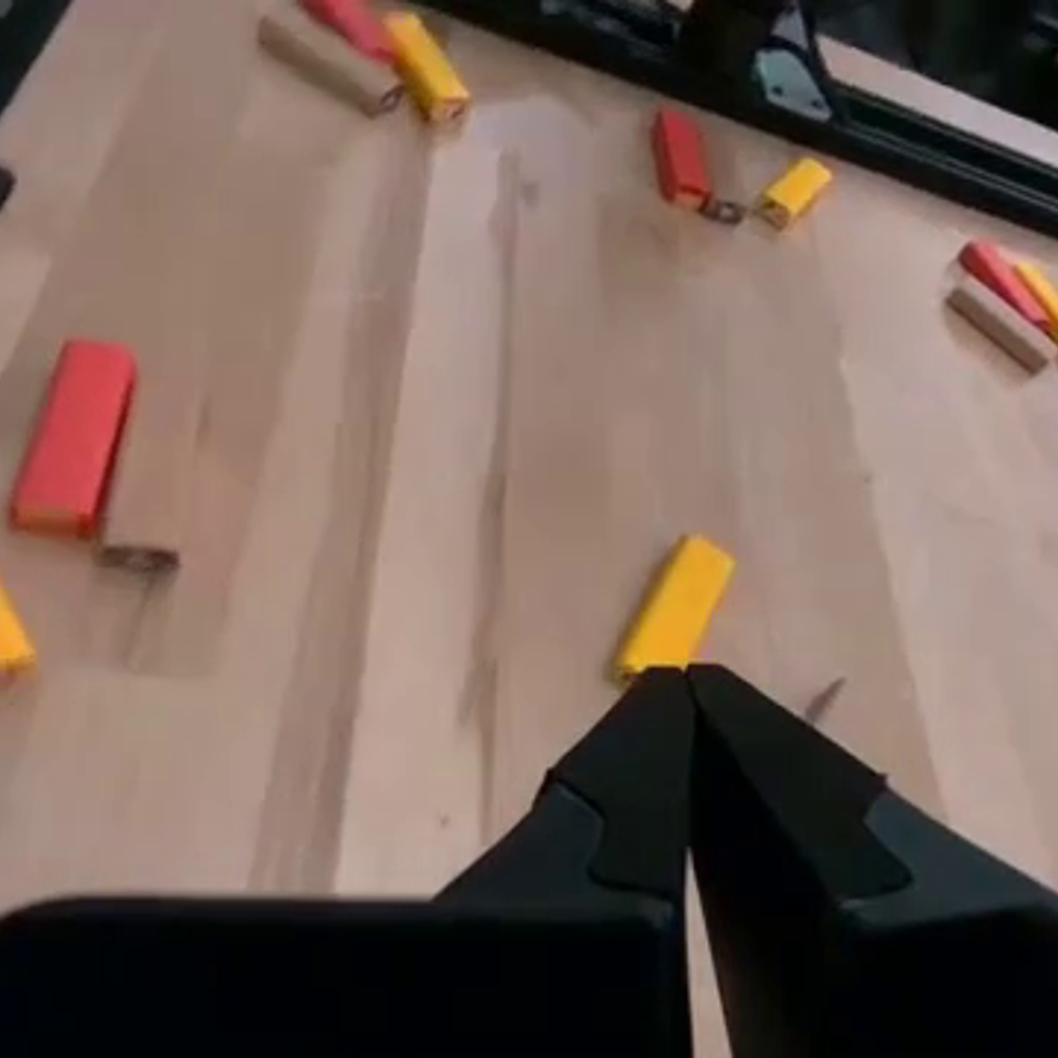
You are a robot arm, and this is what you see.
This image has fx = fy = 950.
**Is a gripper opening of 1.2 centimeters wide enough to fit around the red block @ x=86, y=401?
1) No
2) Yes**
1)

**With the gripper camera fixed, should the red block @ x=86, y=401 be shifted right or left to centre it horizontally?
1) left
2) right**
2)

